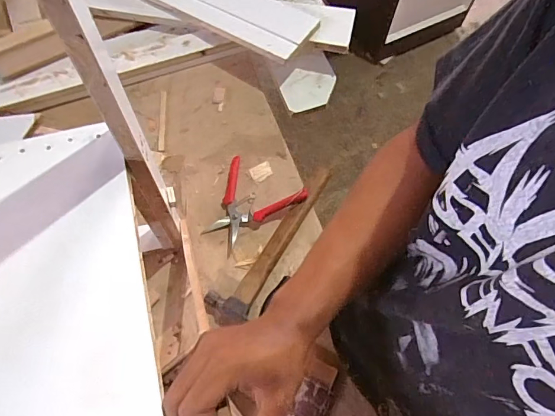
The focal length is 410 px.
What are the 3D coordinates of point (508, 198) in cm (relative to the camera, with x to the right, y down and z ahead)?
(13.8, -0.6, 26.1)

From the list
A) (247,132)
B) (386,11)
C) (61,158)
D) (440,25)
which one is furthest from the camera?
(440,25)

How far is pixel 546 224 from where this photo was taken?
0.238m

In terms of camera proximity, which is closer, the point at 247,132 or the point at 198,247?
the point at 198,247

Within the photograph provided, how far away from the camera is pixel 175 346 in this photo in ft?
2.054

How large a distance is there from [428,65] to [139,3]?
4.014 feet

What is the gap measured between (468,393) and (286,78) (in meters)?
0.662

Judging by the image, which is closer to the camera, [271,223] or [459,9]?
[271,223]

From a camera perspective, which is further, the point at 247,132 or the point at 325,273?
the point at 247,132

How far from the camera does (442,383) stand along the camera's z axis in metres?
0.343

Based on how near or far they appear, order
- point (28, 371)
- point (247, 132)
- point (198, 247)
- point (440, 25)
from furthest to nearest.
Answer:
point (440, 25), point (247, 132), point (198, 247), point (28, 371)

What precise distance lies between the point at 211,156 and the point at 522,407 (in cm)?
60.1

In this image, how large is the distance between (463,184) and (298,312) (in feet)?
0.592

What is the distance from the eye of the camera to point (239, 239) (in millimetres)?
701

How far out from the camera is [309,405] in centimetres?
59.5

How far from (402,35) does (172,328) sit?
4.686 ft

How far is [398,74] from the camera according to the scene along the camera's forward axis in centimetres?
165.7

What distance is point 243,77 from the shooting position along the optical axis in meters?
0.828

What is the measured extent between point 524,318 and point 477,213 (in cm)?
7.2

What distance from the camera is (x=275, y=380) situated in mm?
342

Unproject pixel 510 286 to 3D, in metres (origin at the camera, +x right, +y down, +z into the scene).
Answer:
(0.135, 0.046, 0.252)

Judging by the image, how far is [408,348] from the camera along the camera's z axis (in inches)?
14.79

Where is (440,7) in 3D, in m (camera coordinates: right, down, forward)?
(0.592, -0.738, 1.569)
